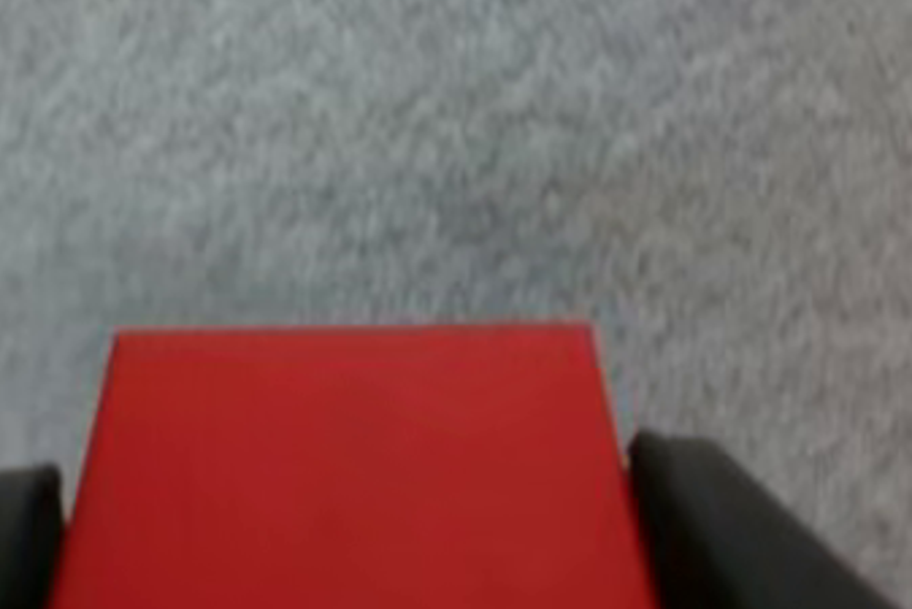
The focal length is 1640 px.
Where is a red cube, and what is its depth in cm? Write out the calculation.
Position in the image: (355, 572)
Endpoints: (60, 562), (645, 562)
Size in the image = 645 - 60 = 585 px
Real size ≈ 3.8 cm
Distance = focal length × real size / size in the image = 1640 × 3.8 / 585 = 10.7 cm
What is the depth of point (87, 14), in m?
0.263
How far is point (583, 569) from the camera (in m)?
0.106
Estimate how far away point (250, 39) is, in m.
0.258
